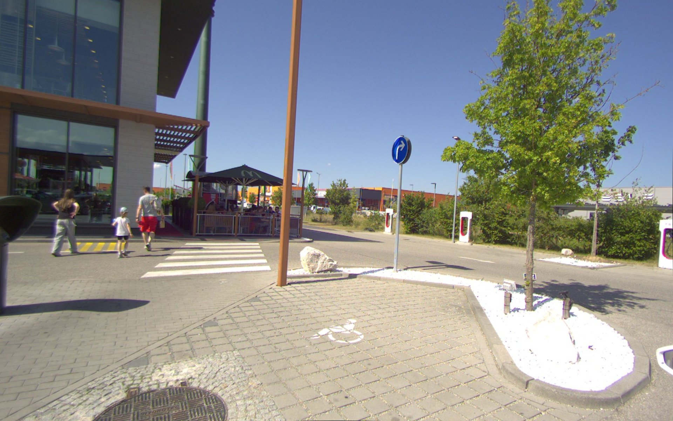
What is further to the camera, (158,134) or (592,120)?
(158,134)

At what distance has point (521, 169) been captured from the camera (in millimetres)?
4819

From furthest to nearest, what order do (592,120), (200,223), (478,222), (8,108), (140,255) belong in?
(478,222)
(200,223)
(8,108)
(140,255)
(592,120)

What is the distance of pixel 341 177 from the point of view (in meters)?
46.5

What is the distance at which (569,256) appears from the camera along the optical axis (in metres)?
14.4

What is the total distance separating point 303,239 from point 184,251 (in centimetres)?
558

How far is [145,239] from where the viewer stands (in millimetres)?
9543

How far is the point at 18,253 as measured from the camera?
26.6ft

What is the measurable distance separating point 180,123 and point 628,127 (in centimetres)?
1744

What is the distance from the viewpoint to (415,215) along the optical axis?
88.0 ft

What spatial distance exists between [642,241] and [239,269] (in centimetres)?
1713

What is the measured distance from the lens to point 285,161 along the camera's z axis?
623 centimetres

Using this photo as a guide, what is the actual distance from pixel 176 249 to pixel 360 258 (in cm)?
521

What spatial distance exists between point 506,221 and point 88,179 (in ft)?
223

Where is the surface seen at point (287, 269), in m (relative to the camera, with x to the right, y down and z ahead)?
(-1.11, 1.18, 7.47)

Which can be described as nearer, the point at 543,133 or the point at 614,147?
the point at 543,133

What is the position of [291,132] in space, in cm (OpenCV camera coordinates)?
(-87, -142, 629)

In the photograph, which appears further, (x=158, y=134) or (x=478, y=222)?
(x=478, y=222)

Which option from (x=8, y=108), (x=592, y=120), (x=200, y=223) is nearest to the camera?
(x=592, y=120)

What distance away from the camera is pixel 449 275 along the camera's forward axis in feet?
24.7

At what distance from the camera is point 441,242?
18.3m

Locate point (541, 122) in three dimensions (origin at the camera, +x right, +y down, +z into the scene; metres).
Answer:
(2.83, -1.21, 4.84)

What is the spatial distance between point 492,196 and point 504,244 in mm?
14057
